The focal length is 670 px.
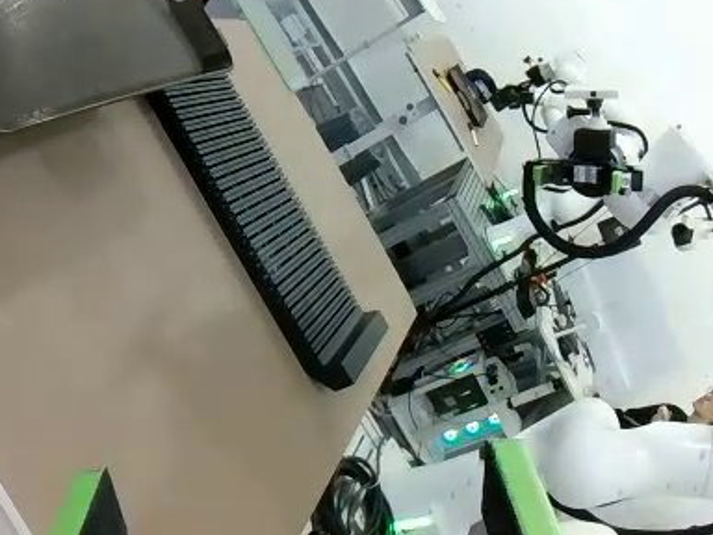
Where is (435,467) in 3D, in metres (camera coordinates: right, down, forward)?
(0.133, 0.323, 1.062)

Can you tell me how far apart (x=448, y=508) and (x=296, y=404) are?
1.334 feet

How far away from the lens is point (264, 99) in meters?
1.01

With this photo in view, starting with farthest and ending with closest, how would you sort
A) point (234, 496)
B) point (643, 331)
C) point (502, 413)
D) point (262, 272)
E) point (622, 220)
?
1. point (502, 413)
2. point (643, 331)
3. point (622, 220)
4. point (262, 272)
5. point (234, 496)

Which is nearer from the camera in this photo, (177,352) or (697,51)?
(177,352)

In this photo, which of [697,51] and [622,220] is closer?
[622,220]

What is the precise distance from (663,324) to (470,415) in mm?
946

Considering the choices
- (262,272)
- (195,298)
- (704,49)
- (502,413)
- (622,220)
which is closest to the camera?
(195,298)

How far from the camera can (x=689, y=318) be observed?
4.30m

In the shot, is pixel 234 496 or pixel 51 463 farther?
pixel 234 496

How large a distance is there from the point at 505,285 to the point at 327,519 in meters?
1.75

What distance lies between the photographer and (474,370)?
290.5 centimetres

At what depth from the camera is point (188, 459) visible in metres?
0.56

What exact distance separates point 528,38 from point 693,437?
3.80 metres

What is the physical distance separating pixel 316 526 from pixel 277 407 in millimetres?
276

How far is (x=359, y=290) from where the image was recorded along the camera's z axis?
3.292 feet

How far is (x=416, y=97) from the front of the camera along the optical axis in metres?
4.33

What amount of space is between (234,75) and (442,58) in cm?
204.9

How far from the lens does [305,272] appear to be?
0.84m

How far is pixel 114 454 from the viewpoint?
0.49 m

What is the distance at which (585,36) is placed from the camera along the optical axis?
408.3cm

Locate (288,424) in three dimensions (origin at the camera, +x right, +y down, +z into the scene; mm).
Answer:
(-72, 170, 714)

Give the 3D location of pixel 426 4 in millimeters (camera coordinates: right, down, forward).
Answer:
(383, -1357, 3309)
